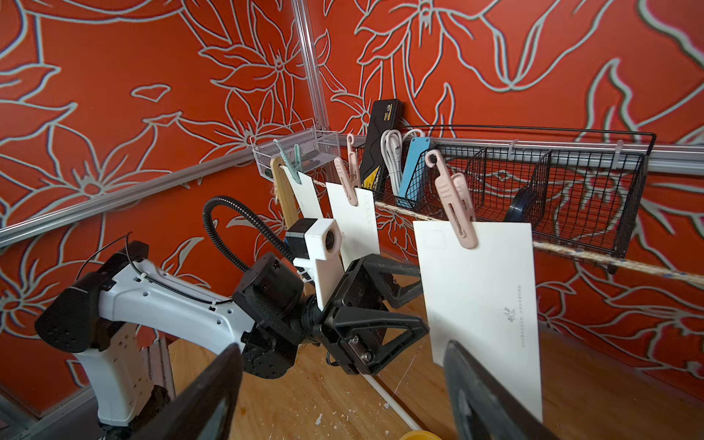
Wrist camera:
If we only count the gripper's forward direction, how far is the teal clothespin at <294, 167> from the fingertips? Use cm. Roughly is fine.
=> 32 centimetres
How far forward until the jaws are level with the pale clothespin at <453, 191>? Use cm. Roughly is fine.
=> 11 centimetres
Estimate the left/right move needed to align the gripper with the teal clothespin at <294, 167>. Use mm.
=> left 84 millimetres
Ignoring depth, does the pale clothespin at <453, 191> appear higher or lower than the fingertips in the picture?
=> higher
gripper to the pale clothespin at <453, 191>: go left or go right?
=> right
